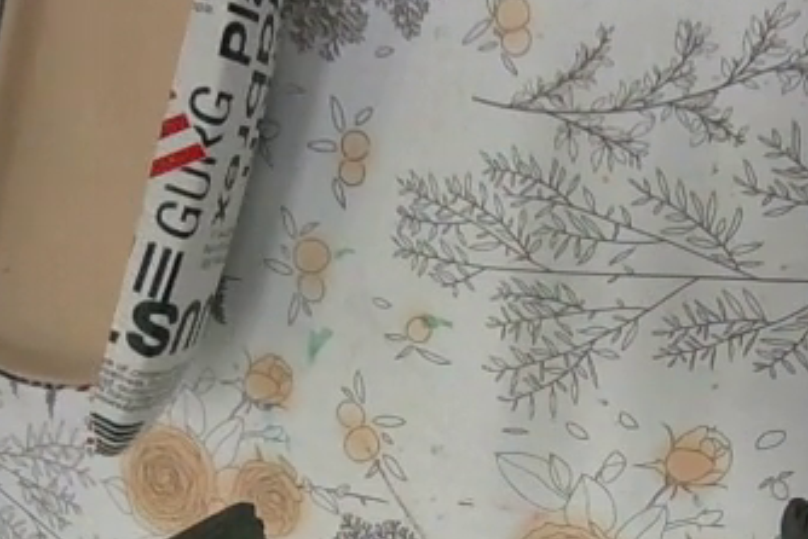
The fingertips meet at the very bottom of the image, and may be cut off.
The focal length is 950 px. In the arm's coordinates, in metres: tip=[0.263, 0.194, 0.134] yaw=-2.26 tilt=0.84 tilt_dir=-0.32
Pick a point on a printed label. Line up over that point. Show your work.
Printed label: at (206, 146)
Spot straight below the gripper: (689, 434)
Offset right in the image ~ -0.114 m
Offset up in the image ~ 0.077 m
Image right, in the arm's axes = (cos(yaw), sin(yaw)) = (cos(-2.26), sin(-2.26)) = (-0.636, -0.772)
Image up, in the arm's axes = (-sin(yaw), cos(yaw)) = (0.772, -0.636)
Move = offset right * image right + offset up * image up = -0.114 * (-0.636, -0.772) + 0.077 * (0.772, -0.636) = (0.132, 0.039) m
New position = tip + move = (0.263, 0.194) + (0.132, 0.039) = (0.395, 0.233) m
Distance to move = sqrt(0.132**2 + 0.039**2) = 0.138 m
Lined up already (within 0.02 m)? 0.138 >= 0.02, so no
